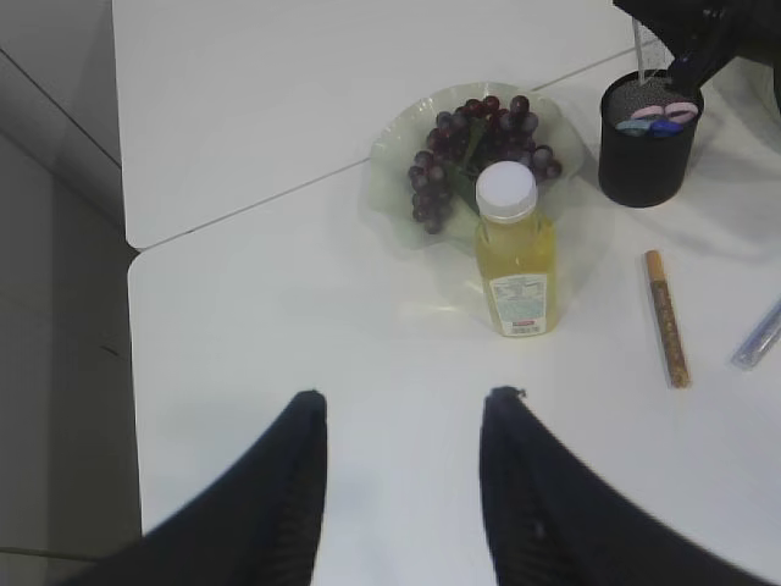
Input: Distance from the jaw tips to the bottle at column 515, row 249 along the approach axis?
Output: Approx. 316 millimetres.
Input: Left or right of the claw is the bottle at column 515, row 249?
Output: Right, judging by the image.
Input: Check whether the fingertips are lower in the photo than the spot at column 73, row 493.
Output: No.
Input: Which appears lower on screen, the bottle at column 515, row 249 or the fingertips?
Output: The fingertips are lower in the picture.
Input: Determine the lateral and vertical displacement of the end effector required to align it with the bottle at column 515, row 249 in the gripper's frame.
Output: Move the gripper 87 millimetres right and 69 millimetres down.
